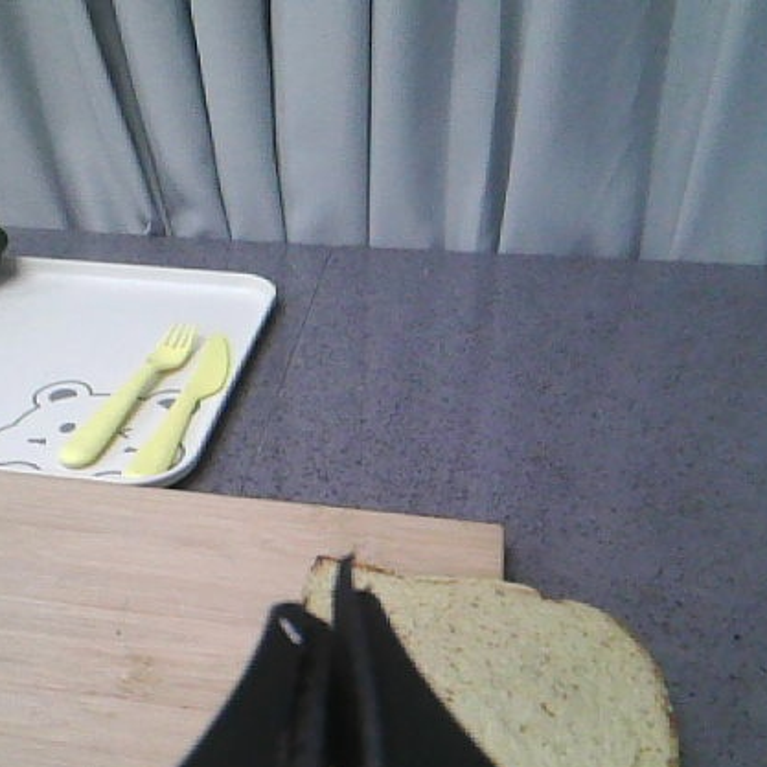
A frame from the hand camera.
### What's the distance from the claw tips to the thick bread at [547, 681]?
Distance is 249 mm.

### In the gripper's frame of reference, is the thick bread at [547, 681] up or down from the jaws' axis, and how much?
It's 141 mm down.

